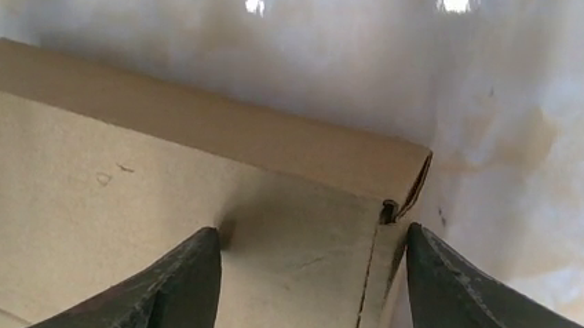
> Please say if the box at (90,164) is on the left or right of the tool.
left
> How far in front of the end effector tip, along its axis, is the box at (90,164) (millimetres)? Leave out the unit.
22
